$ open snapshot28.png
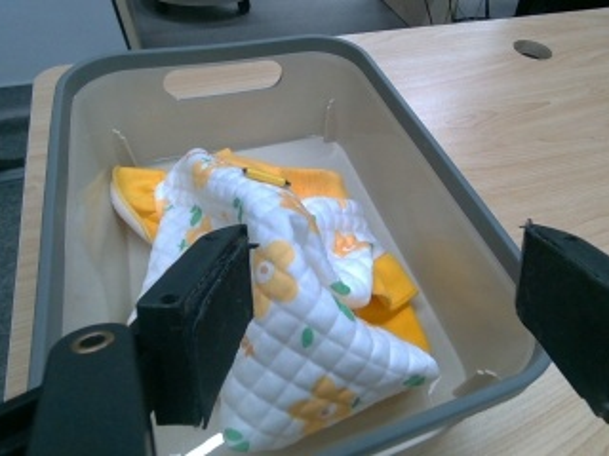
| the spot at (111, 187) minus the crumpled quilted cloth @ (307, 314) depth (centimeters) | 12 |
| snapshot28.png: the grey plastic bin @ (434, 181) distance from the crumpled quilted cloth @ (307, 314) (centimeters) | 11 |
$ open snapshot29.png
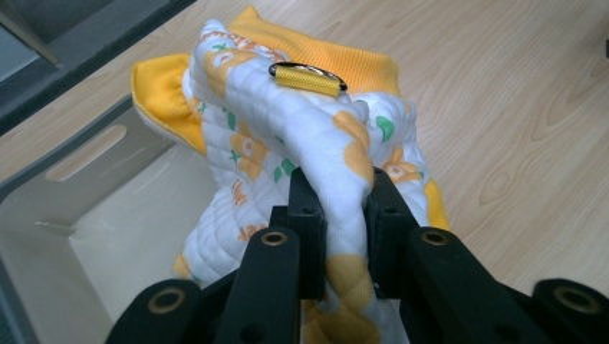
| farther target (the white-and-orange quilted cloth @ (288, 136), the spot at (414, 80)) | spot at (414, 80) |
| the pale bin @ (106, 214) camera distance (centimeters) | 34 |
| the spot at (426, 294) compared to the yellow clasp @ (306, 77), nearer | spot at (426, 294) |
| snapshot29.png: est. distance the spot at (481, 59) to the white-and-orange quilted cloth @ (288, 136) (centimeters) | 38 |
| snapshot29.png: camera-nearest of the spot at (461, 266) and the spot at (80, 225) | spot at (461, 266) |
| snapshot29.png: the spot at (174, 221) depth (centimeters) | 33 |
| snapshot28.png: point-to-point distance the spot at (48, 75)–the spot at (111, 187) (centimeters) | 22 |
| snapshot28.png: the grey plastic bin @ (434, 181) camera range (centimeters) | 23 |
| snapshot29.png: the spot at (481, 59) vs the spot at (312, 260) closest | spot at (312, 260) |
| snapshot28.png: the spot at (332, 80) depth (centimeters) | 32 |
